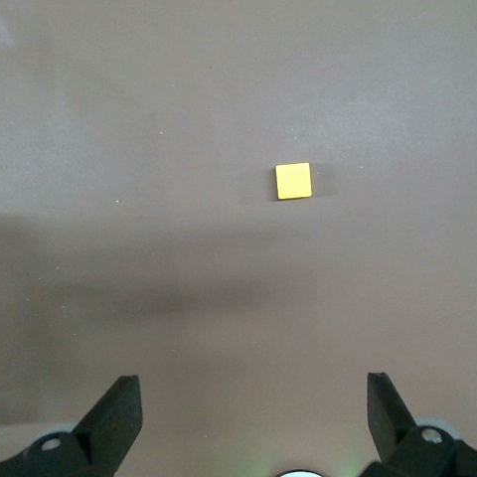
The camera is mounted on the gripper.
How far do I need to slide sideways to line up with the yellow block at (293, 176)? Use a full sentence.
For the fingers to line up with the yellow block at (293, 176), the hand should shift 3.6 cm to the right.

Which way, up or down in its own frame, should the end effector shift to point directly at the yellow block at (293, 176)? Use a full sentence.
In the gripper's frame, pointing straight at the yellow block at (293, 176) requires the gripper to move up.

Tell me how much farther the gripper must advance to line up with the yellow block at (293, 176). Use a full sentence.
To be level with the yellow block at (293, 176), the gripper must still advance 43.1 cm.

